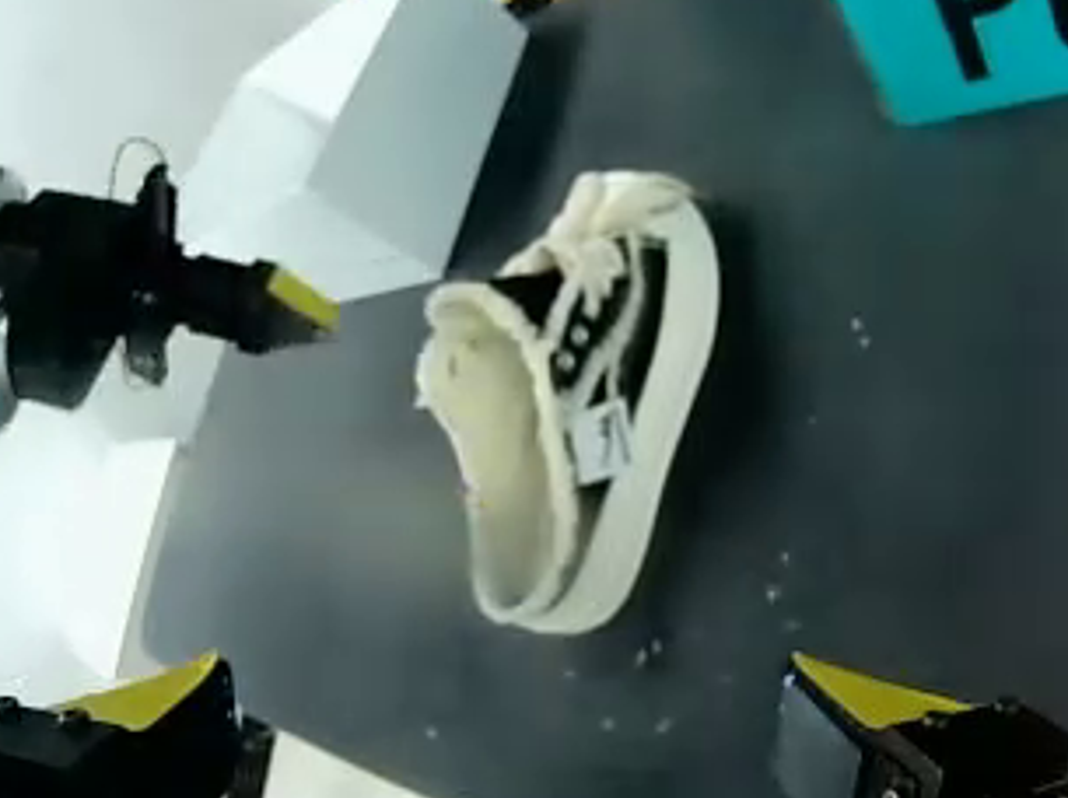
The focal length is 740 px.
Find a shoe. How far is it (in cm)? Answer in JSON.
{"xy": [558, 372], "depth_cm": 33.0}
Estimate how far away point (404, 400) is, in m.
0.56
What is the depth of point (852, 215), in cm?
35.3
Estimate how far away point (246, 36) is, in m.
1.73
